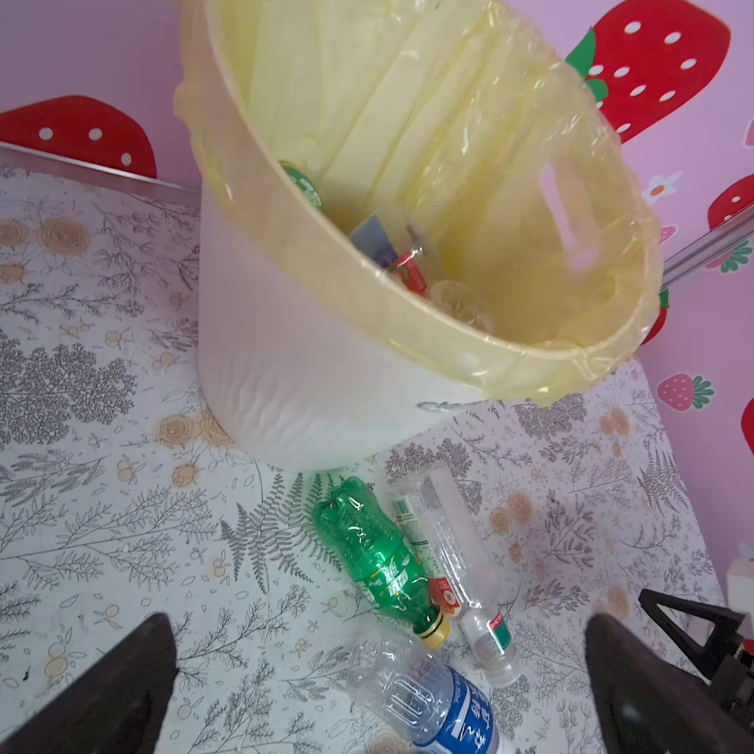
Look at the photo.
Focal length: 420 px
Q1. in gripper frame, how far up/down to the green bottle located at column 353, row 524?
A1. It's 17.3 centimeters down in the gripper's frame.

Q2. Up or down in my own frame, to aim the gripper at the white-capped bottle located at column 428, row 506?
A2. It's down.

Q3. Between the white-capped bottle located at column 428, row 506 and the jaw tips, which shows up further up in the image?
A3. The white-capped bottle located at column 428, row 506 is further up in the image.

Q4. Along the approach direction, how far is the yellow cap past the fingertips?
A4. 19.3 centimeters.

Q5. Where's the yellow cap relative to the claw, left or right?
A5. Pretty sure it's right.

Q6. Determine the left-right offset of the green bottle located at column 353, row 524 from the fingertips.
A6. Approximately 2.4 centimeters to the left.

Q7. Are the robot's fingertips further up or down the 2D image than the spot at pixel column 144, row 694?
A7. In the 2D image, the robot's fingertips appear further up.

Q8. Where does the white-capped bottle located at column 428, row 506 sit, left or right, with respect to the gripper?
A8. My answer: right.

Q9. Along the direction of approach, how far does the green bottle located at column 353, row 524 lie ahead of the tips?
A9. Approx. 22.3 centimeters.

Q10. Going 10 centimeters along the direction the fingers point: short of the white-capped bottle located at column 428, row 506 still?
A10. yes

